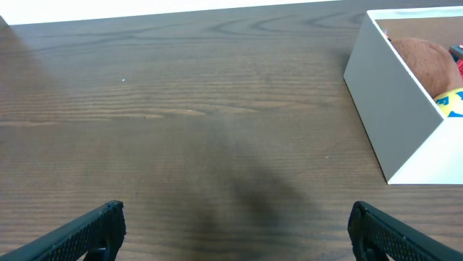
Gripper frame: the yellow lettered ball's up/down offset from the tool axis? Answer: 4 mm up
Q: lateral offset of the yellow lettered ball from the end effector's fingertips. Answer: 197 mm to the right
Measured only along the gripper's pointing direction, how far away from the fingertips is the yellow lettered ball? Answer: 131 mm
